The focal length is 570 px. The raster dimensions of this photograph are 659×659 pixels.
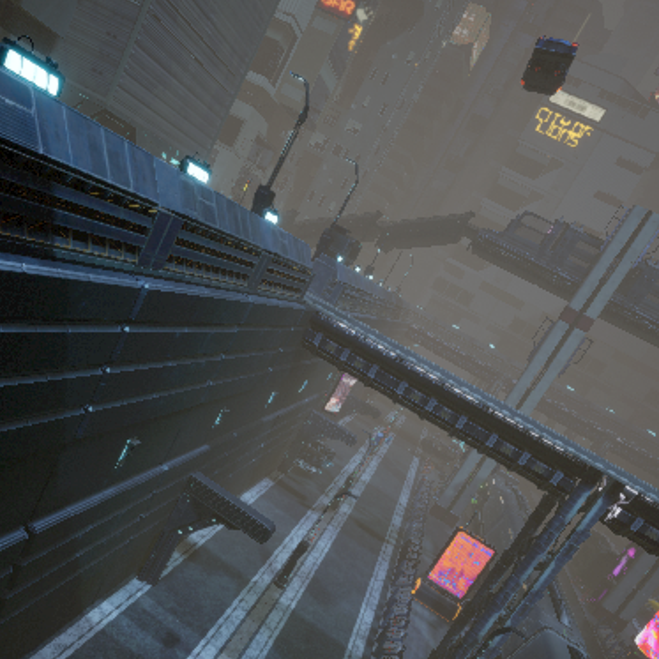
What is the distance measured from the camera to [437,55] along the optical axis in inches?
2940

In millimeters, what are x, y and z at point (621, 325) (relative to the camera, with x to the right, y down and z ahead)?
(22595, 52, 47543)

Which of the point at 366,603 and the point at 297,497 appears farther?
the point at 297,497

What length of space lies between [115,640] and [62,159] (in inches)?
621

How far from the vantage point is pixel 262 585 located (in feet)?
79.6

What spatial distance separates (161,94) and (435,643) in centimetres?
2939

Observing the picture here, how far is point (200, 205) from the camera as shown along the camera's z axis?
12.7m

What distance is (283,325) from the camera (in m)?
21.7

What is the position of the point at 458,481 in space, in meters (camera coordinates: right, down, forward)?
(10.14, 12.35, 45.55)

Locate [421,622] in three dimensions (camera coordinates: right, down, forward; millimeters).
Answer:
(4751, 15447, 28765)

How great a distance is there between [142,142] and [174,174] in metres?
16.7

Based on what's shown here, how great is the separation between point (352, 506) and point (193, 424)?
78.0 feet

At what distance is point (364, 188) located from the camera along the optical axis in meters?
77.1

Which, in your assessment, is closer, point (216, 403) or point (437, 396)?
point (216, 403)

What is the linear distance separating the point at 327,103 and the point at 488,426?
149 feet

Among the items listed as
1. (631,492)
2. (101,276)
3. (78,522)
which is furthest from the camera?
(631,492)

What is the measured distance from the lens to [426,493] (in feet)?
159

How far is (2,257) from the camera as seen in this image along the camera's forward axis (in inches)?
291

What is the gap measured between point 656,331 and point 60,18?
42.2 metres

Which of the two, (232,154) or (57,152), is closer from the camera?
(57,152)

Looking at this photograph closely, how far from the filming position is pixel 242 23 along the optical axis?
29.5 meters

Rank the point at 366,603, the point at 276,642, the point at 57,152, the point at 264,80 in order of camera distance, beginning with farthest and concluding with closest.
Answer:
the point at 264,80 → the point at 366,603 → the point at 276,642 → the point at 57,152

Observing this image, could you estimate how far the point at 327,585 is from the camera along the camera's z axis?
89.4ft
